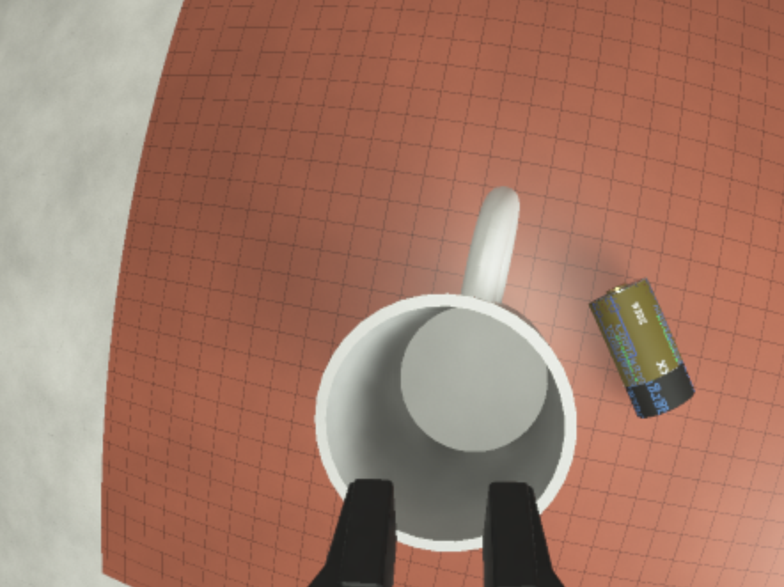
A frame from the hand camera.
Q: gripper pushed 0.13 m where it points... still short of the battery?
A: no
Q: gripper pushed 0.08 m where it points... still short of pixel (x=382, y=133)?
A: yes
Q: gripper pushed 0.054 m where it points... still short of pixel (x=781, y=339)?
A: yes
